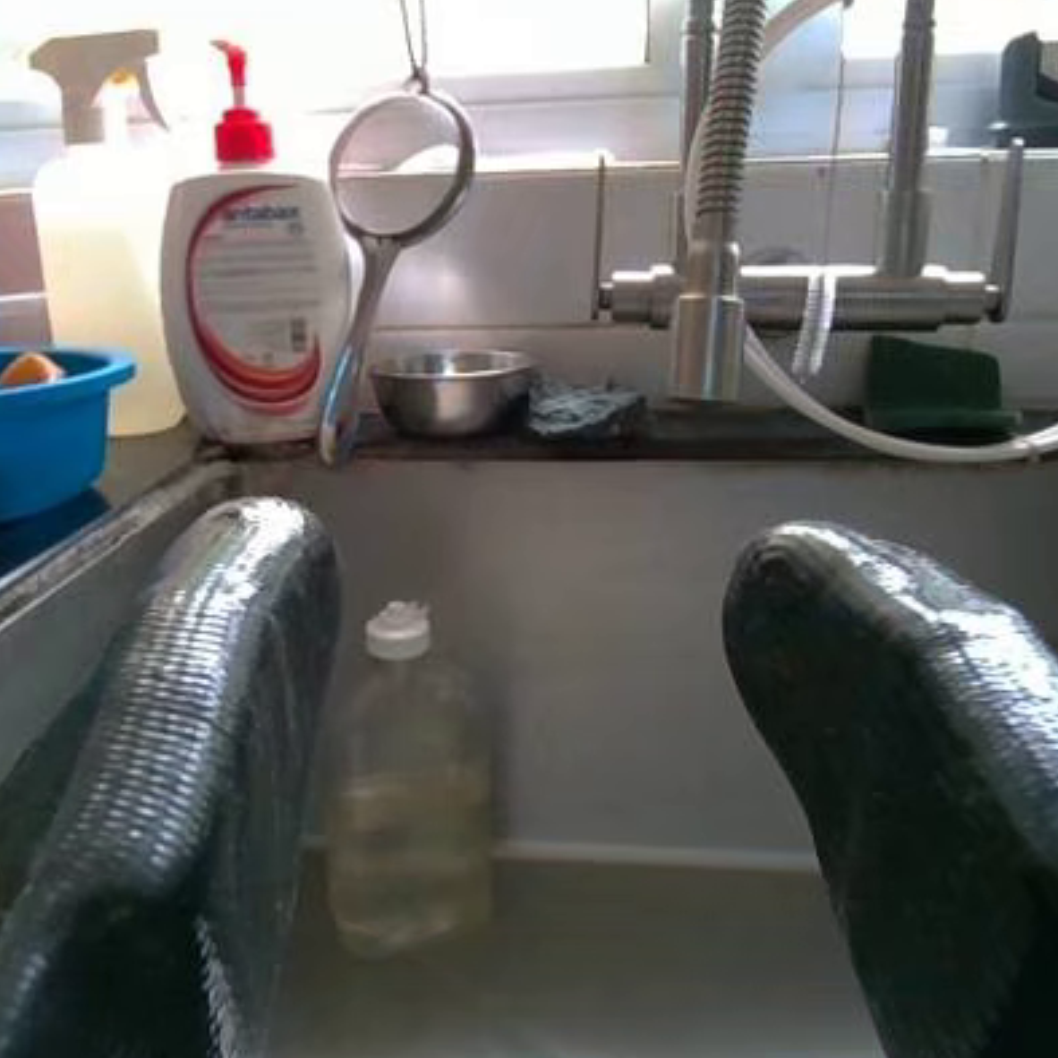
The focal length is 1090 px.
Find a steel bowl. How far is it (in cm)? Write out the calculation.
Location: (460, 390)
Edges: (377, 393), (527, 393)
Size in the image = 527 - 377 = 150 px
Actual size ~ 7.7 cm
Depth = focal length * actual size / size in the image = 1090 * 7.7 / 150 = 56.0 cm
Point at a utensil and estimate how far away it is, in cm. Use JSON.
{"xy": [401, 167], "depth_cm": 56.8}
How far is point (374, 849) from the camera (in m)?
0.538
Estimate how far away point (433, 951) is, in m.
0.547
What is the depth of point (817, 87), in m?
0.549
